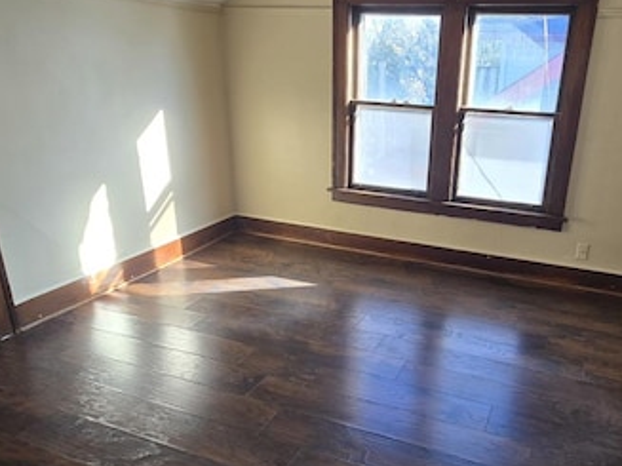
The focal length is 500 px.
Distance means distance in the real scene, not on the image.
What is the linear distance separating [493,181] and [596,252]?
2.92 feet

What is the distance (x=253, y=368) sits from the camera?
8.66 feet

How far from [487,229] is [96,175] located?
8.80ft

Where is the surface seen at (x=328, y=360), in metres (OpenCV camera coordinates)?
(0.11, 0.69, 2.67)

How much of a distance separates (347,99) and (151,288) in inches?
77.8

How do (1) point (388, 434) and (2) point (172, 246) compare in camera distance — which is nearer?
(1) point (388, 434)

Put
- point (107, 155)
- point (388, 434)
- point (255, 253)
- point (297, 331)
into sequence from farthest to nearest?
point (255, 253) → point (107, 155) → point (297, 331) → point (388, 434)

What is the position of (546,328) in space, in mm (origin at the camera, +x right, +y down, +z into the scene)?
(1471, 591, 2868)

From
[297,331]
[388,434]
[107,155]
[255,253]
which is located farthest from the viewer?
[255,253]

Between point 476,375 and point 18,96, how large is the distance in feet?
9.32

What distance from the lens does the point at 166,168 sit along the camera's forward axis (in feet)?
13.2

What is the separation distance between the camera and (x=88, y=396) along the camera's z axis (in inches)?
98.4

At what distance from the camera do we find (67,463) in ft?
6.81

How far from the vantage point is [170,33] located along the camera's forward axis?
3.88 metres

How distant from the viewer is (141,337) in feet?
9.90

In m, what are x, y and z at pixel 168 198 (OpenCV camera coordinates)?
(-1.02, -0.24, 4.05)

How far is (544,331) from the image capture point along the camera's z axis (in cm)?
283

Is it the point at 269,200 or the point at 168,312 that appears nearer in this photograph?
the point at 168,312

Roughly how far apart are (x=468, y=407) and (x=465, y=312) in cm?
98

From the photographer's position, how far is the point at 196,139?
424cm

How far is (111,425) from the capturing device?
229 cm

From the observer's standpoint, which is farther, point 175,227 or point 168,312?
point 175,227

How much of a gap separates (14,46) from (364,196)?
2.32 m
